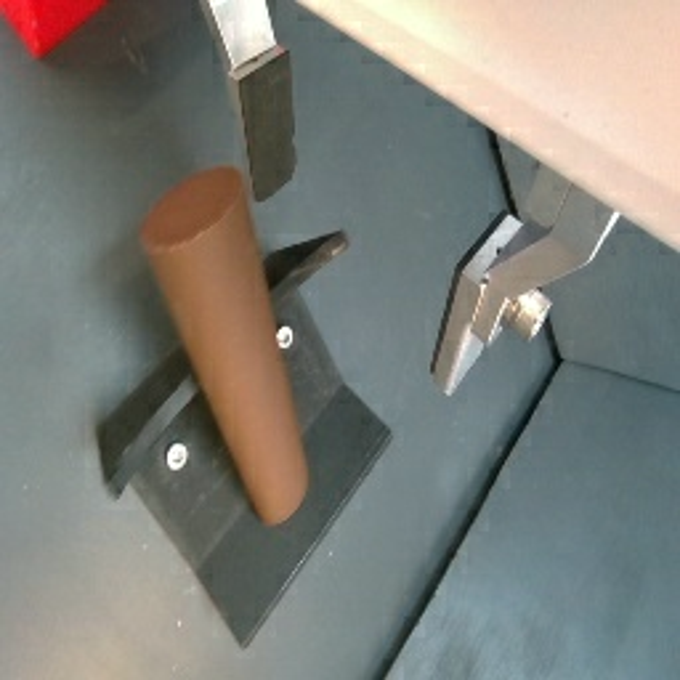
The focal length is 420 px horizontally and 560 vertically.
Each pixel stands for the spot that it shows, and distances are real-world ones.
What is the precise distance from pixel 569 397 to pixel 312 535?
284 millimetres

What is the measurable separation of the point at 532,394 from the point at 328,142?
26.7 centimetres

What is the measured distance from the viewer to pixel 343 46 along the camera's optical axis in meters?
0.270

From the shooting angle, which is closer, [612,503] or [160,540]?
[160,540]

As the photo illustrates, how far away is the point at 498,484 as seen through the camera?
348mm

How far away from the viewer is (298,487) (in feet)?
0.727

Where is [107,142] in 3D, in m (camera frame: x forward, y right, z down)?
(0.200, -0.110, -0.072)

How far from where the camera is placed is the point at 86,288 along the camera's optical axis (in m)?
0.197

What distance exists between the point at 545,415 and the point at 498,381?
57 millimetres

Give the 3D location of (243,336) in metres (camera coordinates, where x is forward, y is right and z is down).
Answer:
(0.142, -0.031, -0.001)

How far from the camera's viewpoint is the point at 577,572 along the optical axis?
322mm

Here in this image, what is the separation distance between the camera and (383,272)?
29.3cm

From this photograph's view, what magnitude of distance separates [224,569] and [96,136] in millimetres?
176

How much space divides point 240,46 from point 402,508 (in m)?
0.254

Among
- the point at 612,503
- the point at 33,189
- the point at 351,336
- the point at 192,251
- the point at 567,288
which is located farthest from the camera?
the point at 567,288

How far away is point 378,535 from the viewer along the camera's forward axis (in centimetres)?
29.7

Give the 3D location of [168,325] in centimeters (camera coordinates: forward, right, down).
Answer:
(21.8, -8.6, -0.6)

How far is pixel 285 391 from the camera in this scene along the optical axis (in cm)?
18.2

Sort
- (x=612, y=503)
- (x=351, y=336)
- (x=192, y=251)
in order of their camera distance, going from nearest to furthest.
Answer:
(x=192, y=251), (x=351, y=336), (x=612, y=503)

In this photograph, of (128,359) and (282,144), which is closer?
(282,144)

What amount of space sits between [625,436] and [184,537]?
374 millimetres

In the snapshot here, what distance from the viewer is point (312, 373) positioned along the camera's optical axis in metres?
0.256

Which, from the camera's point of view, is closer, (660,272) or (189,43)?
(189,43)
